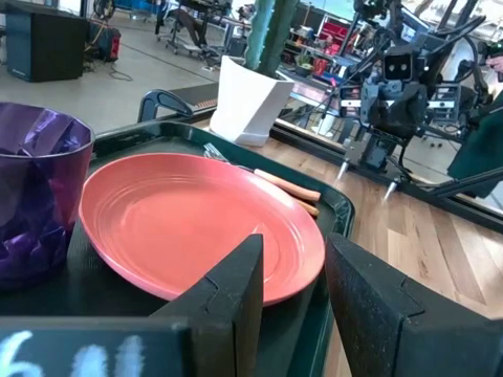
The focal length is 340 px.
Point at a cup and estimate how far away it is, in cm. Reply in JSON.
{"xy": [38, 137], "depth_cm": 25.6}
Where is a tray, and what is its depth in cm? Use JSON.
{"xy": [87, 291], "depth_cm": 26.4}
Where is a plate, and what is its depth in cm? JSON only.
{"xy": [173, 207], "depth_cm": 38.9}
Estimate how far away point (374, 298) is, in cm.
6.9
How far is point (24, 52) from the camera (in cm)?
286.6
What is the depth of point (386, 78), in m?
0.555
